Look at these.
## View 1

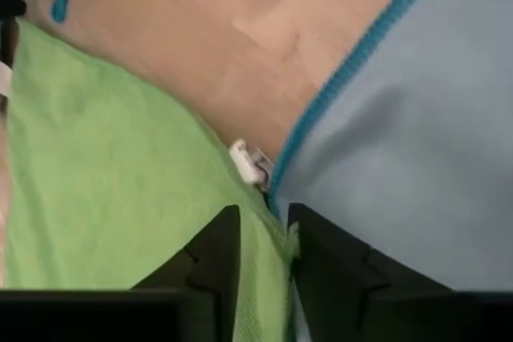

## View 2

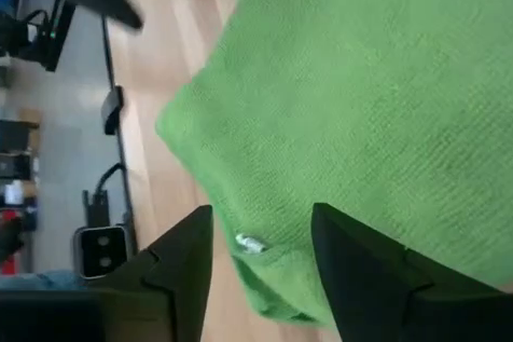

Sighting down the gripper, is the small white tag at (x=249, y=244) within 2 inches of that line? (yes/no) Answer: Yes
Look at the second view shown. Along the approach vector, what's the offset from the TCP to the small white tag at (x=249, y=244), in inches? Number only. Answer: 1.6
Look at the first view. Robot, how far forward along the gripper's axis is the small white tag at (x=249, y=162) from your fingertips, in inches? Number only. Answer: 1.4
